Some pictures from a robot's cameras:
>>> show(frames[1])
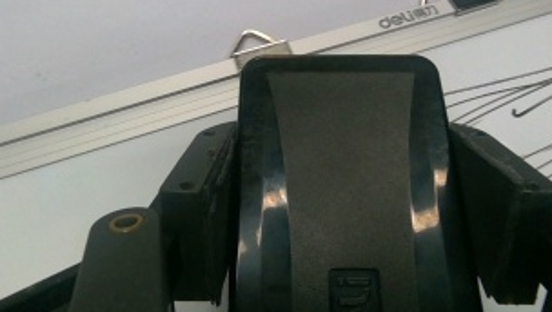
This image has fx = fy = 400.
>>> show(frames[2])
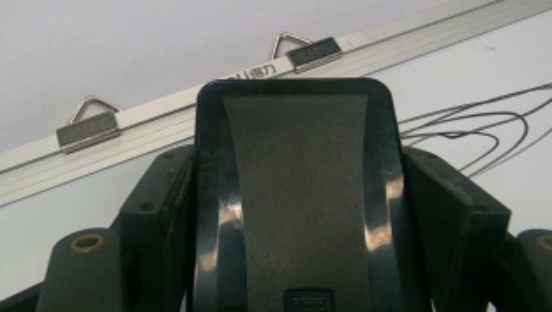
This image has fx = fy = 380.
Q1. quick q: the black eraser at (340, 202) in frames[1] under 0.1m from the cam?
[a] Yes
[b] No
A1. a

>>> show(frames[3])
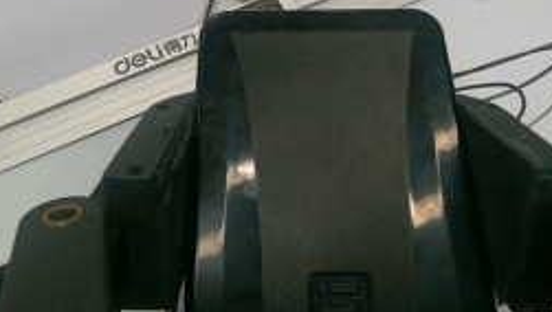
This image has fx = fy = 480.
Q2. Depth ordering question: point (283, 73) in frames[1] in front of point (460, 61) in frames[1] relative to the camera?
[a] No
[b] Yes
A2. b

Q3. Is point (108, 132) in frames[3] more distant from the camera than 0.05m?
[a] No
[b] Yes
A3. b

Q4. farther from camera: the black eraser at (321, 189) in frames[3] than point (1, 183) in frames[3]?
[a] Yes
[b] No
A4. b

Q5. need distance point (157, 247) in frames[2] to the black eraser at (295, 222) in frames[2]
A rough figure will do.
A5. 0.03m

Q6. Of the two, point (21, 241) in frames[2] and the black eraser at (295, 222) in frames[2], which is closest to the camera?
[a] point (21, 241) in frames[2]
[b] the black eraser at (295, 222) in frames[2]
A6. b

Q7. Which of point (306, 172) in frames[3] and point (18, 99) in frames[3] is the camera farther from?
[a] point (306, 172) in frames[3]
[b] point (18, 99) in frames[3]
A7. b

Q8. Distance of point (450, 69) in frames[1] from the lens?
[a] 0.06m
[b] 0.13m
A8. b

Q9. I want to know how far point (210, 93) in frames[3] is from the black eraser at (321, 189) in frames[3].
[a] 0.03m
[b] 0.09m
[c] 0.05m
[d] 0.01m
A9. a

